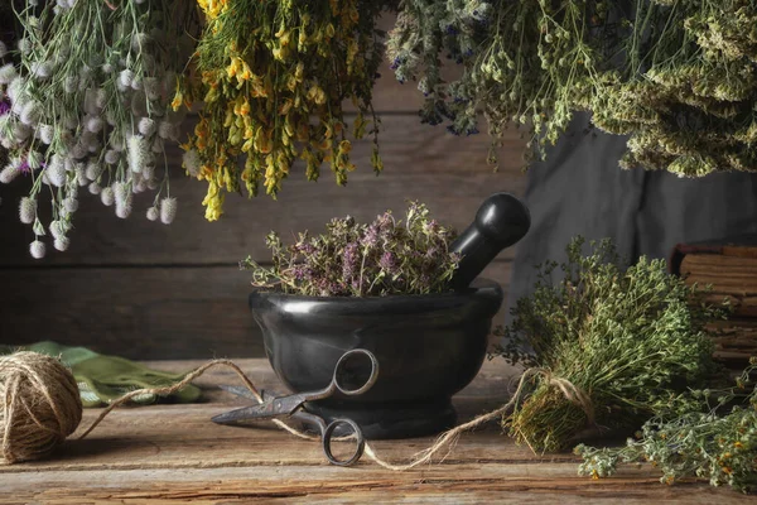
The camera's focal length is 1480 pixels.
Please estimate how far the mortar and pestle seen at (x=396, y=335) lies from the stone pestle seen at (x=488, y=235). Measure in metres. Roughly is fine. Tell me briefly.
0.09 m or so.
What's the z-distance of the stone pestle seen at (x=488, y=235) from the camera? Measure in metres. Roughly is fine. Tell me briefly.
Estimated at 0.92 m.
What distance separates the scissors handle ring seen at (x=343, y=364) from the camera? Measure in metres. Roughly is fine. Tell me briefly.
Roughly 0.88 m from the viewpoint.
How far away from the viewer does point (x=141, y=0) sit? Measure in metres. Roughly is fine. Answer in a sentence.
It's roughly 0.94 m from the lens.
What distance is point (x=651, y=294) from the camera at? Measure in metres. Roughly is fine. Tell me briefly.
Somewhere near 0.94 m.
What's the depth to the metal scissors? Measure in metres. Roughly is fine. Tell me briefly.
Roughly 0.91 m from the viewpoint.
